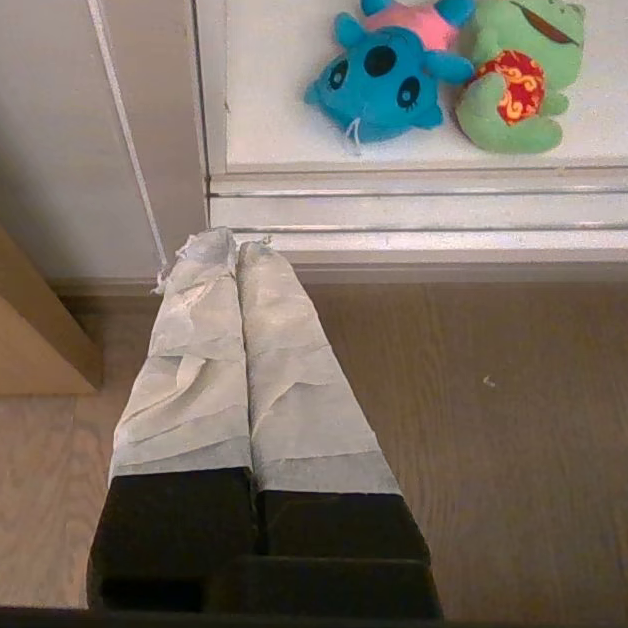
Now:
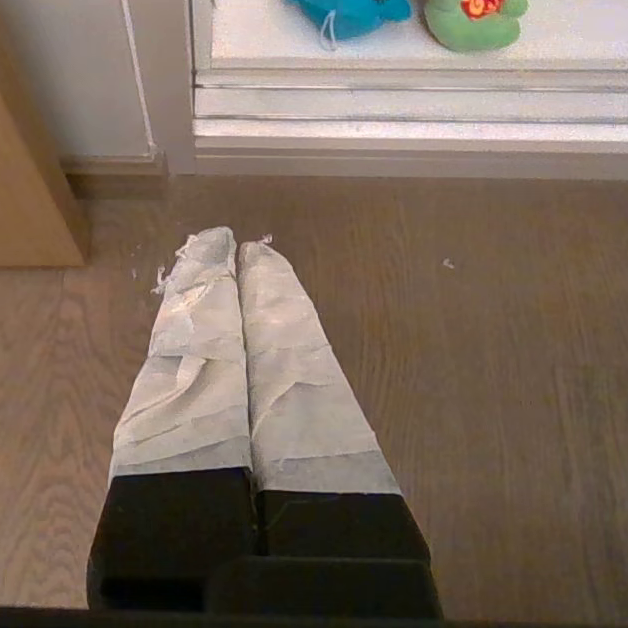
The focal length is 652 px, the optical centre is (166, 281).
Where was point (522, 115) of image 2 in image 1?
[566, 221]
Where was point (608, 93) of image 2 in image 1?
out of view
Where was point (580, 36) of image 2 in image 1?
[626, 130]
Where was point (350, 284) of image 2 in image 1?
[383, 407]
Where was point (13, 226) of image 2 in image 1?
[19, 373]
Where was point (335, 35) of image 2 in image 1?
[360, 141]
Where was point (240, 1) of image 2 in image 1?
[255, 98]
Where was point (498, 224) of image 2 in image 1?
[541, 335]
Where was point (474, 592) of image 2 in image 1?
out of view
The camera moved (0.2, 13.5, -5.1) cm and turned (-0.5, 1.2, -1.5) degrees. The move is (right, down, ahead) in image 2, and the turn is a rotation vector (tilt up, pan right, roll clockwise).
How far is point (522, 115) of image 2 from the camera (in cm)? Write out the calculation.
In image 1: (566, 221)
Lens distortion: small
Without the rotation = (566, 221) rotated by (0.5, -1.2, 1.5) degrees = (549, 226)
Disparity in y = 226 − 115 = 111 px
Pixels from centre = 226 − 281 = -55 px
Depth = (focal length × move down − pixels from centre × move ahead) / disparity = (652 × 13.5 − (-55) × (-5.1)) / 111 = (8802 − 280.5) / 111 = 8521.5 / 111 = 76.8 cm
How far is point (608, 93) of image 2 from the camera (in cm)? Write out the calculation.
In image 1: out of view, so can't triangulate
Depth ≈ 76.1 cm
